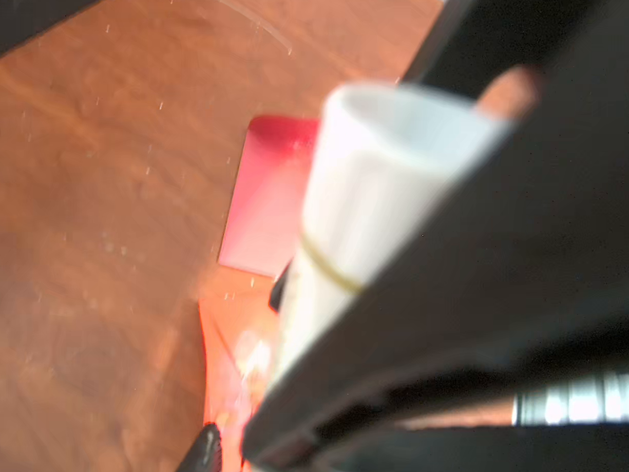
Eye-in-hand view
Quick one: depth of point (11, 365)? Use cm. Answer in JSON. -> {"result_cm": 15.8}
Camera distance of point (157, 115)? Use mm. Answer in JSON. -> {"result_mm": 246}
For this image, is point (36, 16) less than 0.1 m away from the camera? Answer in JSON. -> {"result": false}
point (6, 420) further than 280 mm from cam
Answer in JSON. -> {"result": false}
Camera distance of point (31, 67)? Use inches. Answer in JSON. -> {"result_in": 9.0}
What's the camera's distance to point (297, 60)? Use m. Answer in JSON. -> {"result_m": 0.324}
